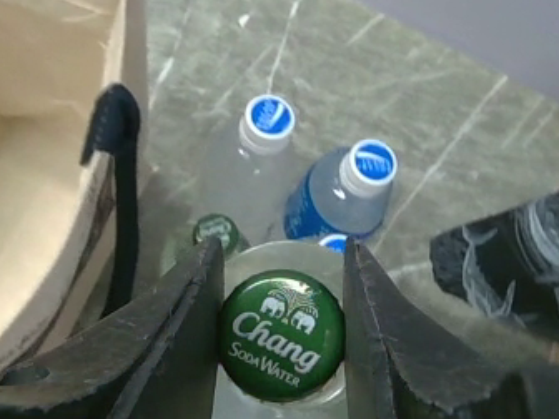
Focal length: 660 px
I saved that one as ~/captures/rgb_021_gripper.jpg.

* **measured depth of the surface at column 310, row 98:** 637 mm
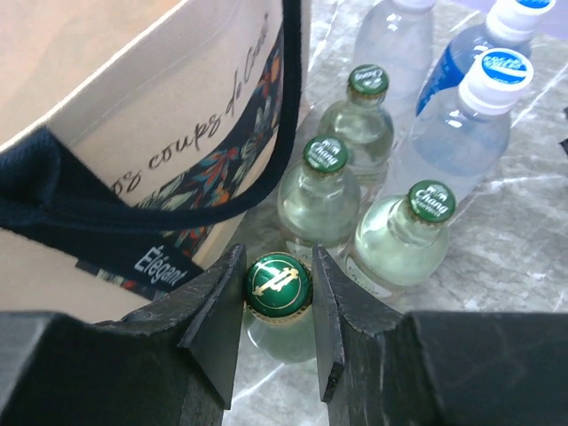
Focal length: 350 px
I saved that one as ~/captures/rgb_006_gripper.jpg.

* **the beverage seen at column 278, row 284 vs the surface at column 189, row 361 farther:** the beverage seen at column 278, row 284
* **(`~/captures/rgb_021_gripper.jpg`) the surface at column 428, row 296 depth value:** 587 mm
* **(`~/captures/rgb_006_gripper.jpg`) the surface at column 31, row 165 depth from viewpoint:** 109 mm
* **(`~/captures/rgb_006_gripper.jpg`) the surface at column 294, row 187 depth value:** 242 mm
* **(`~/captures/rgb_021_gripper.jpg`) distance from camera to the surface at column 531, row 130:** 673 mm
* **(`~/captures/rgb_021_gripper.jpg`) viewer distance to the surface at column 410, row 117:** 651 mm
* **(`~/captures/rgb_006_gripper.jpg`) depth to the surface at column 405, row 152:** 256 mm
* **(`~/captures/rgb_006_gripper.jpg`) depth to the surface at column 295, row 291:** 127 mm
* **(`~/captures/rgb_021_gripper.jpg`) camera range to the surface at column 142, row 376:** 79 mm
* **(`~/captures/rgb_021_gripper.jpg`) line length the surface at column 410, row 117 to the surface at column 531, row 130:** 135 mm
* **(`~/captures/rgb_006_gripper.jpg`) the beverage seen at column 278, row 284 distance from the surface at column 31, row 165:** 89 mm
